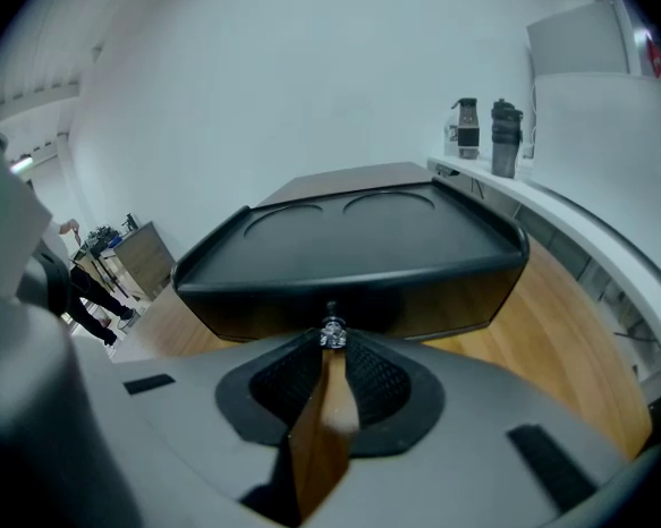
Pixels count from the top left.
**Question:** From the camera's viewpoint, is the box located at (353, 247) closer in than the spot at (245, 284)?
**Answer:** no

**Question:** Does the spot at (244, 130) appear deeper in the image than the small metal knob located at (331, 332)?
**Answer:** yes

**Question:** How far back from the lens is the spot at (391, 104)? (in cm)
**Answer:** I'd estimate 53.3 cm.

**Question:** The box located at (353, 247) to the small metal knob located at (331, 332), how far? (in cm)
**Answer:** About 5.9 cm.

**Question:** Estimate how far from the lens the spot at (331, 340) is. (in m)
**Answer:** Its depth is about 0.104 m.

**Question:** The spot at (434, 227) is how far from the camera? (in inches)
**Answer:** 4.2 in, roughly.

